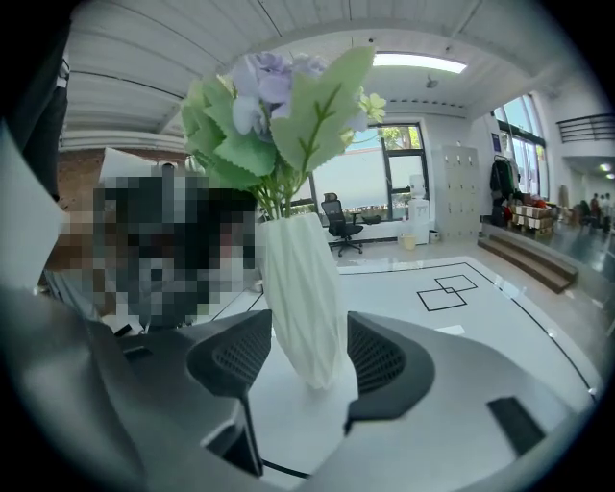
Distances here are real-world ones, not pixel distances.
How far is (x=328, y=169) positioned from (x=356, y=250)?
6.118ft

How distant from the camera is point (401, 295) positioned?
1.014ft

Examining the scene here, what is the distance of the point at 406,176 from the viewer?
2.635 m

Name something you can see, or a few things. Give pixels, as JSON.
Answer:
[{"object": "tall white ribbed vase", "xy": [300, 279]}]

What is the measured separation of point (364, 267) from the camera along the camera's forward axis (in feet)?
1.582

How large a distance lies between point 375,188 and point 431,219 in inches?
55.08

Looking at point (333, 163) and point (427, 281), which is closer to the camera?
point (427, 281)

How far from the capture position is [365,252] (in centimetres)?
251.6

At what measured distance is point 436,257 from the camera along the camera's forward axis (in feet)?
6.015

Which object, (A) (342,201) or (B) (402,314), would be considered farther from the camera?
(A) (342,201)

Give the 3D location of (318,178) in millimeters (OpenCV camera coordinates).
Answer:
(209, -1464, 3098)

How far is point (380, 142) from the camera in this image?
2563 mm

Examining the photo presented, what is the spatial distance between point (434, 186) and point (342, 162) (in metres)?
2.008

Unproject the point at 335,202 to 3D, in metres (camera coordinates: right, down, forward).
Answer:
(0.512, -0.787, 2.706)

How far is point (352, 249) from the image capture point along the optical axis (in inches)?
108.01

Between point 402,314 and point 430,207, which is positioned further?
point 430,207

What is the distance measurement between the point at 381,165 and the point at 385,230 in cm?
140.2

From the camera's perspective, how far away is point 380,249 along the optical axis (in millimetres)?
2510
